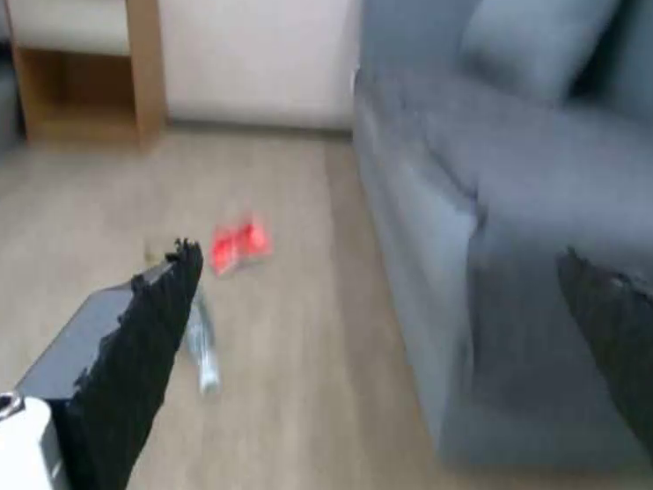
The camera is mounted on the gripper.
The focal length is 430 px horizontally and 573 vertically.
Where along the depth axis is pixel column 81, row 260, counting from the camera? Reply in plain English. Roughly 1.02 m.
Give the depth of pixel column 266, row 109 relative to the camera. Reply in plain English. The camera is 1.93 m from pixel column 266, row 109.
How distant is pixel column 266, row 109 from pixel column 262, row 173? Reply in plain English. approx 0.45 m
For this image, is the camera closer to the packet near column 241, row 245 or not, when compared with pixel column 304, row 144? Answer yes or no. yes
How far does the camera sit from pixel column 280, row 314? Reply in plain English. Pixel column 280, row 314 sits about 0.91 m away.
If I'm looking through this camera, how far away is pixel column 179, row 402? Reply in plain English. 0.70 m from the camera.
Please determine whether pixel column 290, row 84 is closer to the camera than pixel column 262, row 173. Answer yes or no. no
